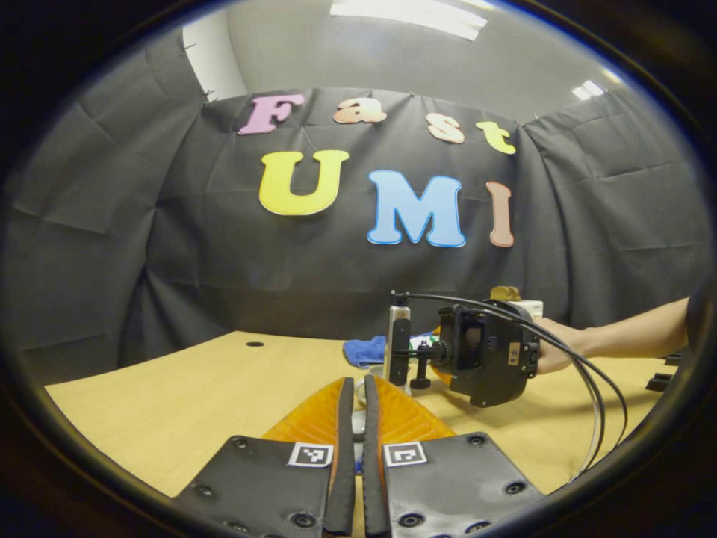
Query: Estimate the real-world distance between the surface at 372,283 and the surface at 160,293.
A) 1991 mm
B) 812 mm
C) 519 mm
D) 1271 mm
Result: B
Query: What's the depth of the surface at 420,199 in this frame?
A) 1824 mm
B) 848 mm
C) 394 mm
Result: B
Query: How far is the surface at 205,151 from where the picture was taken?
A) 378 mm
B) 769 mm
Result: B
